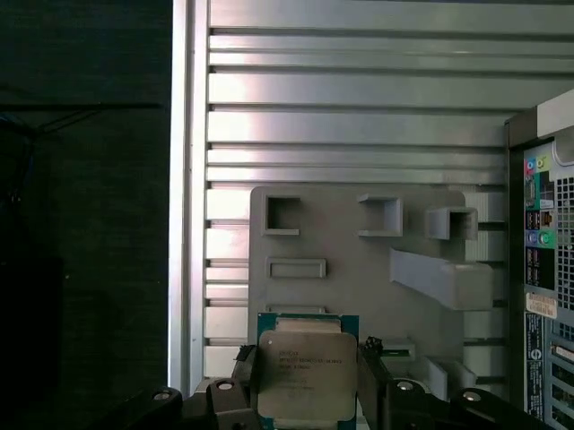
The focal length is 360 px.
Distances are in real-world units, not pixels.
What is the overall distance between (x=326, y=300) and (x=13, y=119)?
46.95 inches

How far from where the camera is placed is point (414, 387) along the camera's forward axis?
11.1cm

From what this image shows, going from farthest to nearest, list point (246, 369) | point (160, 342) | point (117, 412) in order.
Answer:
1. point (160, 342)
2. point (246, 369)
3. point (117, 412)

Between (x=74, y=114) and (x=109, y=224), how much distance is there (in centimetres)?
36.5

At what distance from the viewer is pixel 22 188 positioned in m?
1.195

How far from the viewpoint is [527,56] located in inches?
14.47

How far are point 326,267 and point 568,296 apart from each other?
0.676 ft

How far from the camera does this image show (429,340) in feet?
1.164

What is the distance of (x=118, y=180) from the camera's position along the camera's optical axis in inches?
47.02

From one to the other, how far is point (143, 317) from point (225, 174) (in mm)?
989

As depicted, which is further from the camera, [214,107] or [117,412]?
[214,107]

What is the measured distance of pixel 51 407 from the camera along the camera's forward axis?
1180mm

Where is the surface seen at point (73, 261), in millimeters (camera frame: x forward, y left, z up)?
(1188, 714, -139)

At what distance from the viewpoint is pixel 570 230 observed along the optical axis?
291mm

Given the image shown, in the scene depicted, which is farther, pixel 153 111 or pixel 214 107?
pixel 153 111

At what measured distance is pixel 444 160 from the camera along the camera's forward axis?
14.33 inches

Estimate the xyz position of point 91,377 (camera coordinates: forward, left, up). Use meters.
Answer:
(1.180, 0.651, -0.530)

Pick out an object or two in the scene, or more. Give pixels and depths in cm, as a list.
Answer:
- cpu [305,371]: 15.4 cm
- grey tray [359,270]: 35.4 cm
